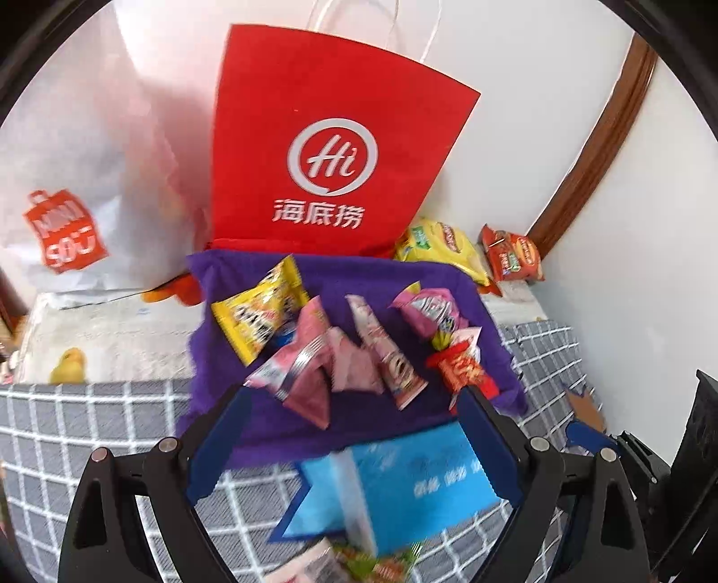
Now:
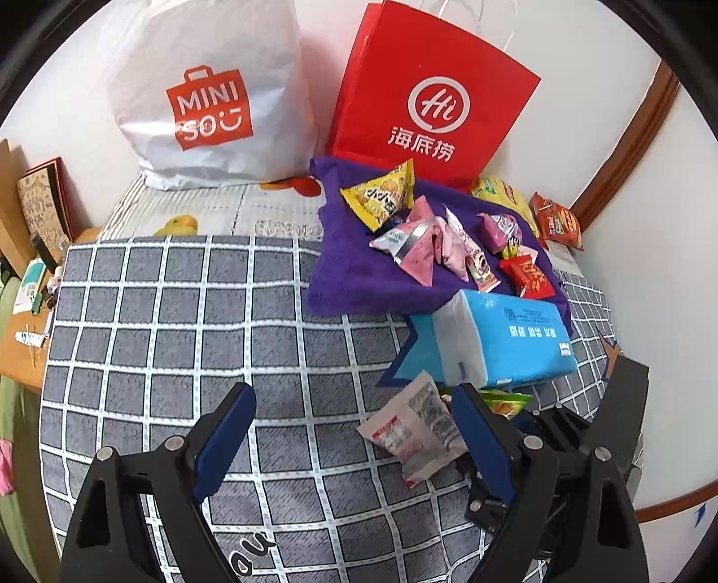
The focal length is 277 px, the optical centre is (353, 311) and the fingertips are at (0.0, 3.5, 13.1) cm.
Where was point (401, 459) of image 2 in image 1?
out of view
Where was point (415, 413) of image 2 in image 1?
[314, 579]
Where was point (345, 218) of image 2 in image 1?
[212, 353]
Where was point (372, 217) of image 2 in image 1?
[245, 346]
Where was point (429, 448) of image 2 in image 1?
out of view
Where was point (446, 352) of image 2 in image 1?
[345, 504]
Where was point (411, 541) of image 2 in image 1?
out of view
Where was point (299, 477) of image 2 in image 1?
out of view
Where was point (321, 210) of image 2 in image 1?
[191, 338]
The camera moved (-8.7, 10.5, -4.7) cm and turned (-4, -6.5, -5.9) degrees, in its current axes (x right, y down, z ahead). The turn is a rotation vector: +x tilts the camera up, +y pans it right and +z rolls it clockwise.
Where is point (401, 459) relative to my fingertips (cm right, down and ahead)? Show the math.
Match in image 1: out of view, so can't triangulate
Depth by eye ~ 18.3 cm
Right of the camera ~ 3.5 cm
Down from the camera ~ 11.0 cm
From the fingertips = (right, down, depth) - fingertips = (3.5, 11.0, 18.3) - (0.0, 3.5, 13.1) = (3.5, 7.5, 5.2) cm
Between the fingers? no
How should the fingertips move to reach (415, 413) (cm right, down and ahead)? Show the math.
Match in image 1: (314, 579)
Lens distortion: too large to triangulate
Depth by eye ~ 18.3 cm
Right of the camera ~ 4.4 cm
Down from the camera ~ 7.2 cm
From the fingertips = (right, down, depth) - fingertips = (4.4, 7.2, 18.3) - (0.0, 3.5, 13.1) = (4.4, 3.7, 5.2) cm
Between the fingers? no
